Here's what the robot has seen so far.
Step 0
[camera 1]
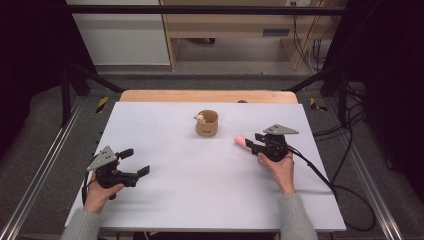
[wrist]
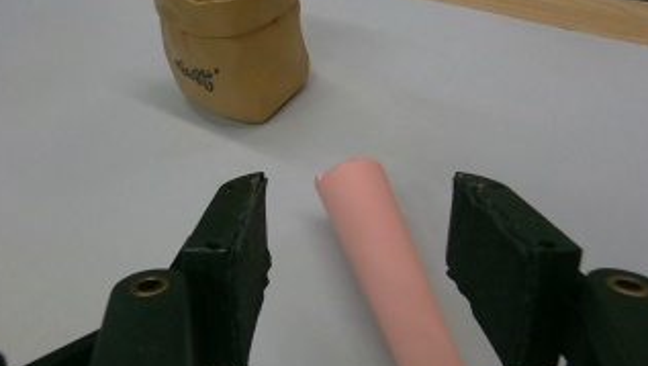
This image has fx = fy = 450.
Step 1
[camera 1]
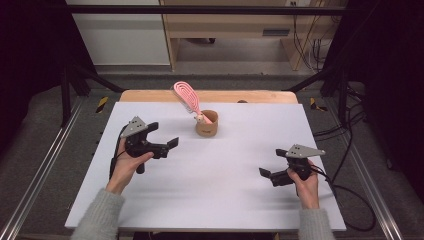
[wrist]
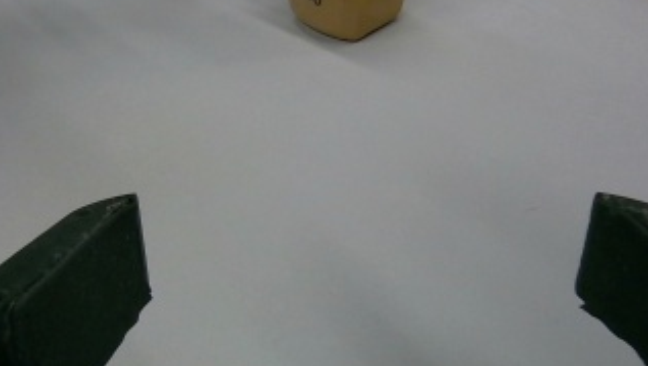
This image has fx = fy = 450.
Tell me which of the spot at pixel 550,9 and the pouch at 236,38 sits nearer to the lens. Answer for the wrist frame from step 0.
pouch at 236,38

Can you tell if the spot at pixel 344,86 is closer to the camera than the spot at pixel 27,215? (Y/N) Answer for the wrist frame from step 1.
N

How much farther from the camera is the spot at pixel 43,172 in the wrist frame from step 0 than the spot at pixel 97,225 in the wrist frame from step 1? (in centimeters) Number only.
17.6

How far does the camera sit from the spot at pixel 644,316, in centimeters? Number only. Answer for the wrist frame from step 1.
7.6

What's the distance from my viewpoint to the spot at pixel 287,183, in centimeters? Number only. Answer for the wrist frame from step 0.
22.4

